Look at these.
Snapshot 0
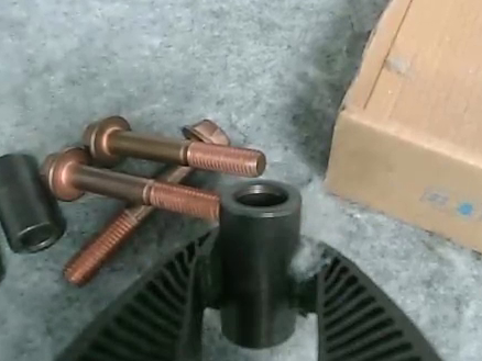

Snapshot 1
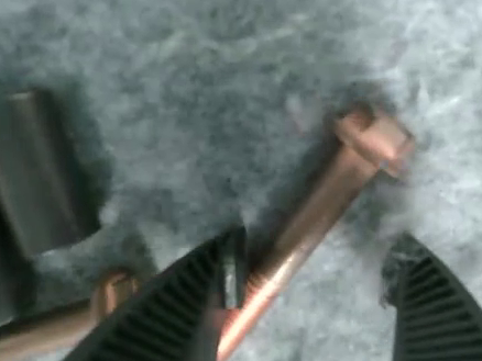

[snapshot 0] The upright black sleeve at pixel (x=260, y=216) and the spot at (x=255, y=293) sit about 1.9 centimetres from each other.
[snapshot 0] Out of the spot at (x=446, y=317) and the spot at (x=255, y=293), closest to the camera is the spot at (x=255, y=293).
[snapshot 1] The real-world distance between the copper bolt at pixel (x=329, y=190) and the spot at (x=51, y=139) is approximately 6.0 centimetres.
